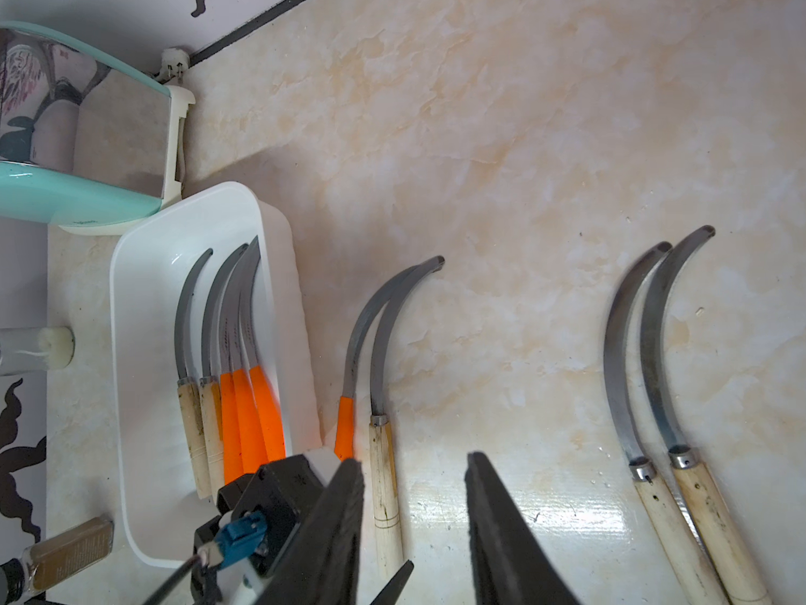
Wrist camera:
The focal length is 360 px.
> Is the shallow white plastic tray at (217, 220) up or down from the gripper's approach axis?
Down.
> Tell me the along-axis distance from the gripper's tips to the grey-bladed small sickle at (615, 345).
Around 18.2 cm.
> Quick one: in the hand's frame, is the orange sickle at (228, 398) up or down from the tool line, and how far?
23.5 cm down.
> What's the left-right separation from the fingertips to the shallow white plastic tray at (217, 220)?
24.3 cm left.
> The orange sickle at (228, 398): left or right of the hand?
Left.
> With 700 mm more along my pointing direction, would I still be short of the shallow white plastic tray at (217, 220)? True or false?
False.
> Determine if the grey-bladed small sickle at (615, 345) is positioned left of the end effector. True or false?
False.
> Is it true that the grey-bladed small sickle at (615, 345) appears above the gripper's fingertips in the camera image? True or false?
True.
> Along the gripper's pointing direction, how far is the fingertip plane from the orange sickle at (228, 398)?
Around 26.4 cm.
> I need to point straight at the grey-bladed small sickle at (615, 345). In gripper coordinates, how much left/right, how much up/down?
16.5 cm right / 9.6 cm down.
